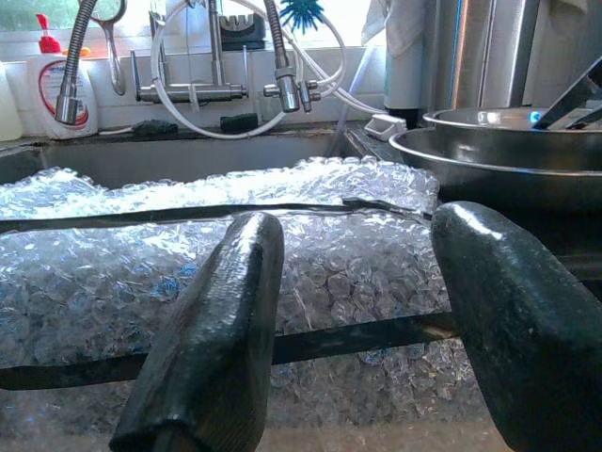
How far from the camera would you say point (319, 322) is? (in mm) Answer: 161 millimeters
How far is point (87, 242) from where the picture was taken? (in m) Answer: 0.167 meters
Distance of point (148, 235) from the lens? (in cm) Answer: 16.7 centimeters
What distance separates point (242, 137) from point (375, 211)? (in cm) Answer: 48.7 centimeters
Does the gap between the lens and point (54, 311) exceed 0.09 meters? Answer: Yes
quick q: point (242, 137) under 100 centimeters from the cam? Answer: Yes
